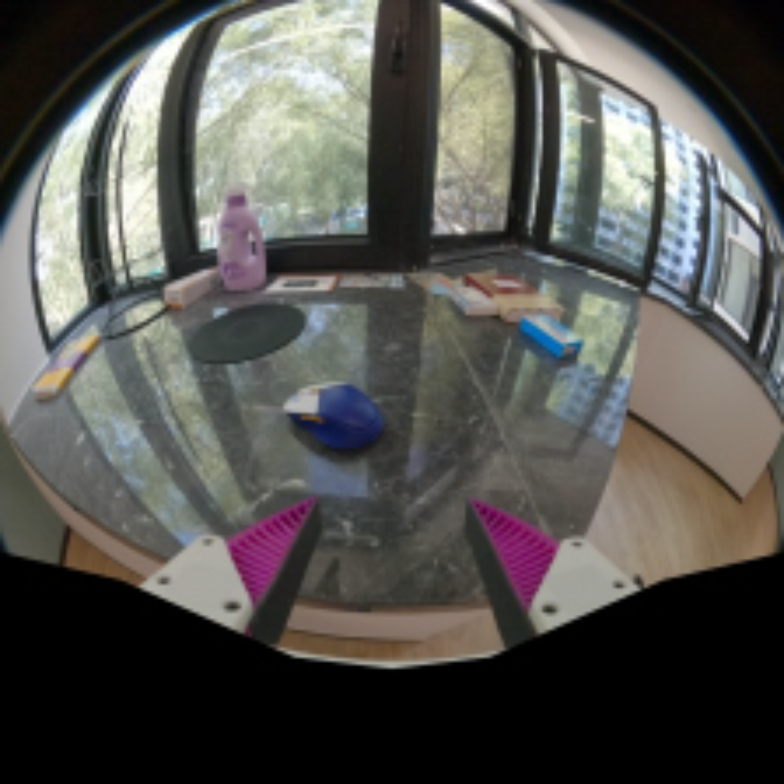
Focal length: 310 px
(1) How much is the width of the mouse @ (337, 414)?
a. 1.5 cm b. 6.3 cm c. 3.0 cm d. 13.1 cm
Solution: b
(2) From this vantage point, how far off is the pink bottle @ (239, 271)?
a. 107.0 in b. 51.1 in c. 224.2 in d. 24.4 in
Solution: d
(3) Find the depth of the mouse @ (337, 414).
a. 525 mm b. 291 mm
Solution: b
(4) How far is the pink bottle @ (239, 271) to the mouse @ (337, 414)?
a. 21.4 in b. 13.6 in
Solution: a
